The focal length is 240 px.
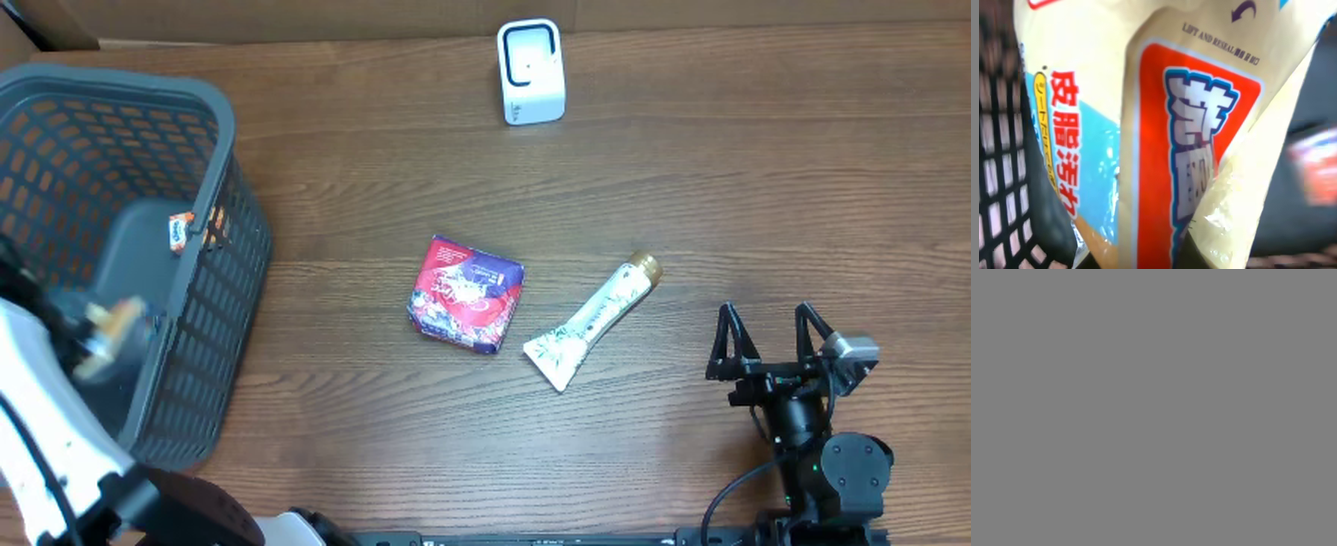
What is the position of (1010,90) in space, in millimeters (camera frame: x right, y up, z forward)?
(-141, 42, 220)

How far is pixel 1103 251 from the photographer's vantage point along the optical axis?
6.2 centimetres

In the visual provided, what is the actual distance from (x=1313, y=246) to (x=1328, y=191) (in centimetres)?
6.9

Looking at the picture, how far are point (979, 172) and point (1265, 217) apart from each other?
0.302m

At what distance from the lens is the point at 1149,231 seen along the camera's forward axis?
6.2cm

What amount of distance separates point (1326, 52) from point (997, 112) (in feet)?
1.074

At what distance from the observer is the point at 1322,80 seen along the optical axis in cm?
28.1

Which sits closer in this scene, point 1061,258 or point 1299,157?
point 1061,258

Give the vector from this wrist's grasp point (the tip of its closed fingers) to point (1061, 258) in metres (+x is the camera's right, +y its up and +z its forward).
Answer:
(-0.097, -0.102, 0.162)

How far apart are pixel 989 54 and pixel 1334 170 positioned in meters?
0.378

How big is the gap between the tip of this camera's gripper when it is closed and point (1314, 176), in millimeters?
280

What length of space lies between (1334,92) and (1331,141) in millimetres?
56

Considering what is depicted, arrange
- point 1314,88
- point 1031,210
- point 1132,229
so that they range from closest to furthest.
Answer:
point 1132,229 → point 1031,210 → point 1314,88

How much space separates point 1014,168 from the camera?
0.222 meters

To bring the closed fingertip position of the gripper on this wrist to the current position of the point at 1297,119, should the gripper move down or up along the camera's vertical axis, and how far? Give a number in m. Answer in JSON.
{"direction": "up", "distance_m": 0.050}

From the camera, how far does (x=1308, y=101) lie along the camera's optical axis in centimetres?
28.6

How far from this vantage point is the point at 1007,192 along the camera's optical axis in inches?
8.31

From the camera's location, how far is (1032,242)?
247mm

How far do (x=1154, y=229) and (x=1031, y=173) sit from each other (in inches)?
9.12

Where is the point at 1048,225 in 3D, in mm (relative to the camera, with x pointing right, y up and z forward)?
(-123, -102, 261)

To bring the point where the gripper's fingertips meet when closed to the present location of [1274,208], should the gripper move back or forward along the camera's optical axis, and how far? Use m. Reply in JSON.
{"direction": "forward", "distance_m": 0.204}

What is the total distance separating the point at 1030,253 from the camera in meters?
0.238

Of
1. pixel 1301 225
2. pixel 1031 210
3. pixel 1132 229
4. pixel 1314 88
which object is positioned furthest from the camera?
pixel 1301 225

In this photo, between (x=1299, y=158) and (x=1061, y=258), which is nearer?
(x=1061, y=258)

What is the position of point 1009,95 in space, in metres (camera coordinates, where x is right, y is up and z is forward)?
(-0.140, 0.037, 0.217)

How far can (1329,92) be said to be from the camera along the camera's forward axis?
0.938 feet
